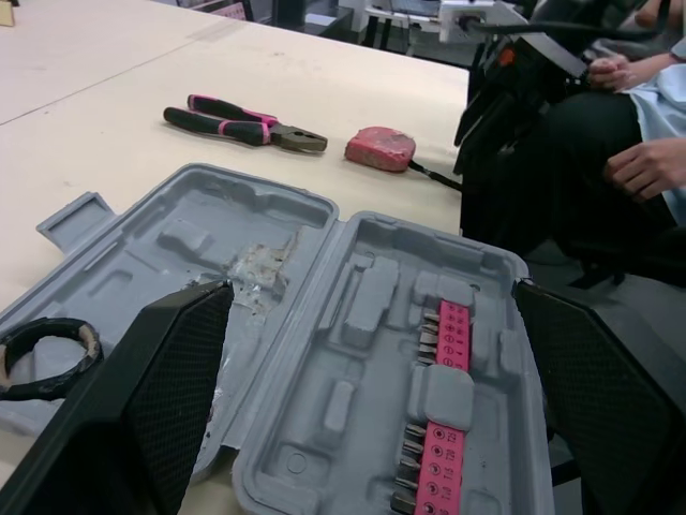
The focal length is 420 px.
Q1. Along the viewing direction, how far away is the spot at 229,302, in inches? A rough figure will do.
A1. Approximately 4 inches.

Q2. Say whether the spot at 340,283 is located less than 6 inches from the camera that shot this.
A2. Nope.

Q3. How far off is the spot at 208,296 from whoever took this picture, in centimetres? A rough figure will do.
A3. Approximately 9 centimetres.

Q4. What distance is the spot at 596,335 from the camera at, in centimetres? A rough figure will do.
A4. Approximately 7 centimetres.

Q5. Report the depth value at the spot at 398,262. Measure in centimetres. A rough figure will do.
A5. Approximately 28 centimetres.

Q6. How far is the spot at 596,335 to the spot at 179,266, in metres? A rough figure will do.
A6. Approximately 0.22 metres.

